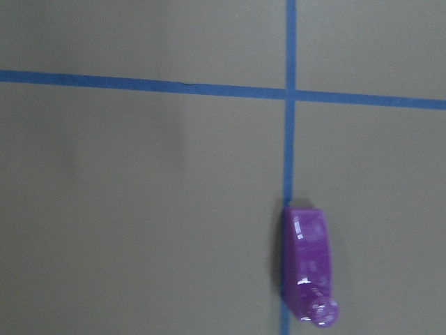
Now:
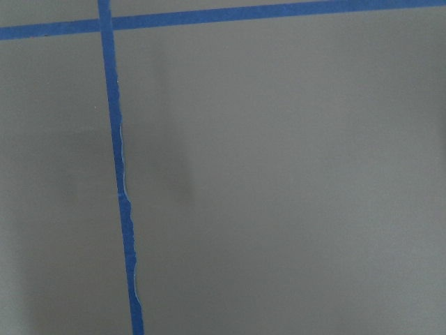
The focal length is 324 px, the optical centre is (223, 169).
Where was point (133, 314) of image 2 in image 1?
out of view
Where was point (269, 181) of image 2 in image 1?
out of view
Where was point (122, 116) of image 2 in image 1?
out of view
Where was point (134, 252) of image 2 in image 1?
out of view
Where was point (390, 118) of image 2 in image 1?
[89, 187]
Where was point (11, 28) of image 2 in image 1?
out of view
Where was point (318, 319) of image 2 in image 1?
out of view
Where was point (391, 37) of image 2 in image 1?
[94, 113]
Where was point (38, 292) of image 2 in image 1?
out of view
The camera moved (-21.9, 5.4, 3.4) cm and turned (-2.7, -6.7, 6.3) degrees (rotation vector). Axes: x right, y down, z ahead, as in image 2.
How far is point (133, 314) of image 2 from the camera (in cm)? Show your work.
Same point in image 1: out of view, so can't triangulate
Depth by eye ≈ 27.8 cm
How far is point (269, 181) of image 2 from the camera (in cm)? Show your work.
Same point in image 1: out of view, so can't triangulate
Depth by eye ≈ 26.8 cm
